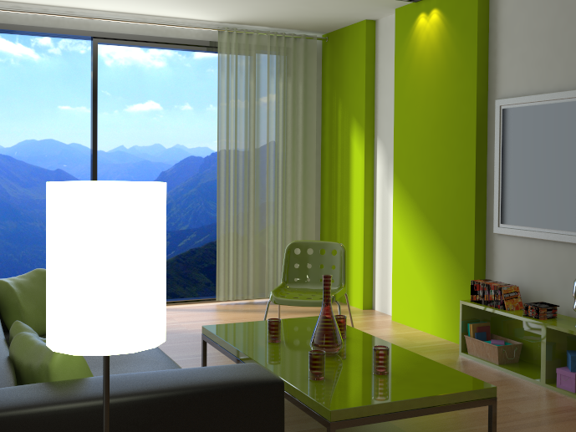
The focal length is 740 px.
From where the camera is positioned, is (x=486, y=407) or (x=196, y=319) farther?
(x=196, y=319)

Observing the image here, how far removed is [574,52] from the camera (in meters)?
4.48

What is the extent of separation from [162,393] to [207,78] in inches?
439

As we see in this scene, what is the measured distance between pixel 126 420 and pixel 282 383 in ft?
1.60

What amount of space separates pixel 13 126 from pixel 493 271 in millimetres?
9252

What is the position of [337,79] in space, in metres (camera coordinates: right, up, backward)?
(0.48, 1.32, -7.14)

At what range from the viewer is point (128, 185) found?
1720mm

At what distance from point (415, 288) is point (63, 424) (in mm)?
4226

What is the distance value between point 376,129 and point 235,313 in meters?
2.07

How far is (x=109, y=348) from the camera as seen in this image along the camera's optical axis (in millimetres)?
1728

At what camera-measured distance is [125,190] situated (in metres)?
1.72

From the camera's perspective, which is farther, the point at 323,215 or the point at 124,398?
the point at 323,215

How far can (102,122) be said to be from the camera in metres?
12.7

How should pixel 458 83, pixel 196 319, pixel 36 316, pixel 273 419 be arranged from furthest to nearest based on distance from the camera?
pixel 196 319 > pixel 458 83 > pixel 36 316 > pixel 273 419

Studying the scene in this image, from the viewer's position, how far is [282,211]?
7207 mm

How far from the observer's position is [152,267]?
1783mm

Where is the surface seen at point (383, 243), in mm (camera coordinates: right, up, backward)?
(852, -245, -6617)

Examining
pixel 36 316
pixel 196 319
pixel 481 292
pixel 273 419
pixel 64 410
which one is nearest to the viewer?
pixel 64 410

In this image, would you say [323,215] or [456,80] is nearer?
[456,80]

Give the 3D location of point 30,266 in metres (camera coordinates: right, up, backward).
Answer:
(-4.24, -0.83, -12.38)

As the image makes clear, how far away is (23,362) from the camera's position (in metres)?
2.51

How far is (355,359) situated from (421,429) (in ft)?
1.57

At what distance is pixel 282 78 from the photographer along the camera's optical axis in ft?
23.4
